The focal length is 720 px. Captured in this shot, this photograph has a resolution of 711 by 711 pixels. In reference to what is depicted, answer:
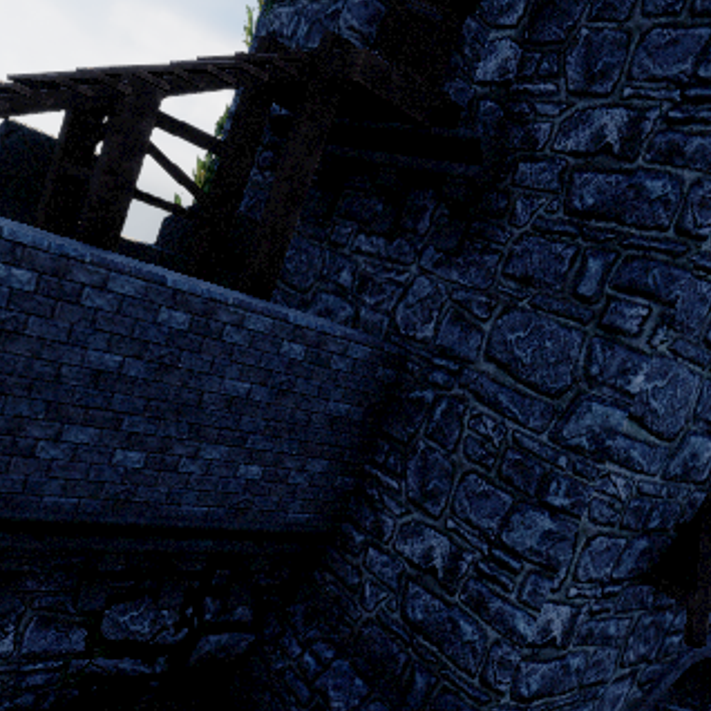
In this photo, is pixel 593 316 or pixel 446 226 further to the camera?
pixel 446 226

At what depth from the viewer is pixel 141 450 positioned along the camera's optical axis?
23.7ft

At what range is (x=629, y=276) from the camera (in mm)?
7196

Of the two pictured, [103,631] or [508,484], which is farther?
[103,631]

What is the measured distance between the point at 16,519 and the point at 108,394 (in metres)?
1.44

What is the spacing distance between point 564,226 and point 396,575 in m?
4.45

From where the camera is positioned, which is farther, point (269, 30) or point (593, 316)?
point (269, 30)

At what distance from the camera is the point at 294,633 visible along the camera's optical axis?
9160 millimetres

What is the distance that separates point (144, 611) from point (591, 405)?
570 cm

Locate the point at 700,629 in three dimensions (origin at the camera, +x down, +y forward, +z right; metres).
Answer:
(2.98, 7.57, 3.73)

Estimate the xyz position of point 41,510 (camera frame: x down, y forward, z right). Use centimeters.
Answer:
(151, 670, -301)

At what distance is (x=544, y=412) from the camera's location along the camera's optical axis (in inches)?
297

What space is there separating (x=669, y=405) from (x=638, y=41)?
12.4 ft

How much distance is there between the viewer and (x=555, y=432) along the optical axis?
7.39 m

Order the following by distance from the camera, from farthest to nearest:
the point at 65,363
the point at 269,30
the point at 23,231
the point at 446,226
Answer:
the point at 269,30, the point at 446,226, the point at 65,363, the point at 23,231

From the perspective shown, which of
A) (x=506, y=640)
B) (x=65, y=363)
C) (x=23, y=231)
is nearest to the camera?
(x=23, y=231)

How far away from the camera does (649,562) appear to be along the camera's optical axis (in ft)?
26.8

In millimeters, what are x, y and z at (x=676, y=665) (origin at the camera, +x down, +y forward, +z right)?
(4334, 9711, 4457)

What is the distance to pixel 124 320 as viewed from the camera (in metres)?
6.72

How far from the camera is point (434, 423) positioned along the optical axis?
28.1 ft

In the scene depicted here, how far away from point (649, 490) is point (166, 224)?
28.5 ft

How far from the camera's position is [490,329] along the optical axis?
8272 millimetres

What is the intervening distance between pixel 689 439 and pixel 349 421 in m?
3.86
